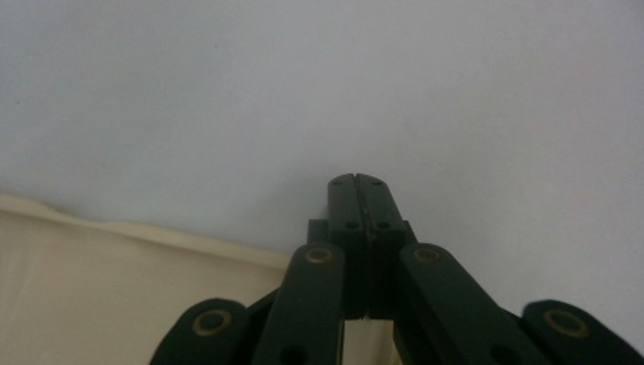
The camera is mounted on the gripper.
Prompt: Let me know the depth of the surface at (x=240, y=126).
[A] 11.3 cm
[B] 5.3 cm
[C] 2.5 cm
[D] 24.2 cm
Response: A

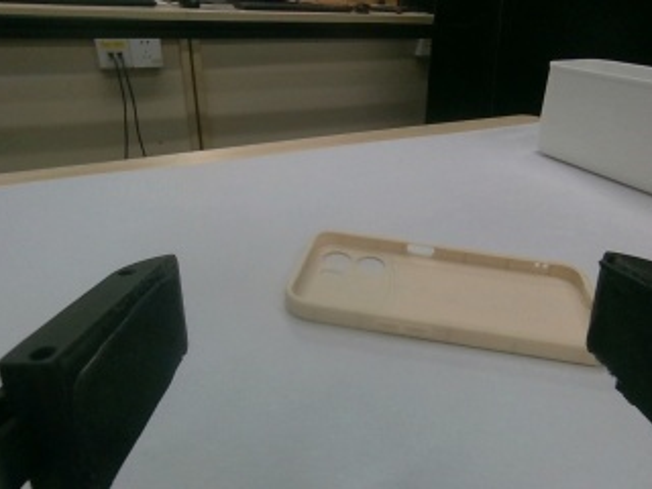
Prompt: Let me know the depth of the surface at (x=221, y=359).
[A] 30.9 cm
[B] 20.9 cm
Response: B

